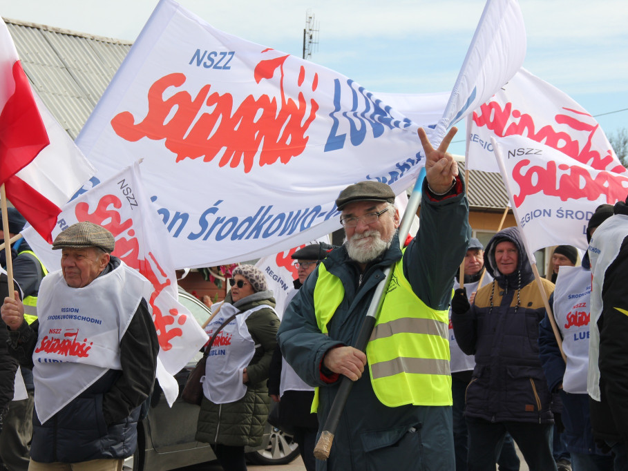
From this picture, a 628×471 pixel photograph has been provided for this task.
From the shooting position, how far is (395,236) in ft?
12.2

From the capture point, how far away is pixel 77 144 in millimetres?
5528

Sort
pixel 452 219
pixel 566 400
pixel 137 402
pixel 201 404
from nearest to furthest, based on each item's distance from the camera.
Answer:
pixel 452 219
pixel 137 402
pixel 566 400
pixel 201 404

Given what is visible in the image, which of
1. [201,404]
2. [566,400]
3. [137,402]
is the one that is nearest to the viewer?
[137,402]

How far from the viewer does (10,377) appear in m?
5.10

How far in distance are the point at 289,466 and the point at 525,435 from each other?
3.54 meters

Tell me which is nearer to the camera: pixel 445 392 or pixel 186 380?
pixel 445 392

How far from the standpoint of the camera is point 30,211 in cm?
493

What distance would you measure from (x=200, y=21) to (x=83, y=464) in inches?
118

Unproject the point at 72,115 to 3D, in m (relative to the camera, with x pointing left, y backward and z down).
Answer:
(4.57, -15.69, -2.27)

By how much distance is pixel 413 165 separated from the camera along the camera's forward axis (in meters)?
4.81

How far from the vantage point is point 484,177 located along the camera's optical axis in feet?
85.3

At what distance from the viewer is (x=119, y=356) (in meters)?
4.60

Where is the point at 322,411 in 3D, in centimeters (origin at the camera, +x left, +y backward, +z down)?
(-4, -357, 76)

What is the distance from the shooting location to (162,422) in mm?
7143

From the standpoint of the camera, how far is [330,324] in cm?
363

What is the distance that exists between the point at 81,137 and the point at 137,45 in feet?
2.43

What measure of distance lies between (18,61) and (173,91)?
3.29 feet

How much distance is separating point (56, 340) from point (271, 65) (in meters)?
2.24

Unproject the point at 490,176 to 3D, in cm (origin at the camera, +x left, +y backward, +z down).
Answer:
(-559, -2625, -188)

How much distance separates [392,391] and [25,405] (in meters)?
4.05

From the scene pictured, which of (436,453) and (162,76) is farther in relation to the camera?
(162,76)
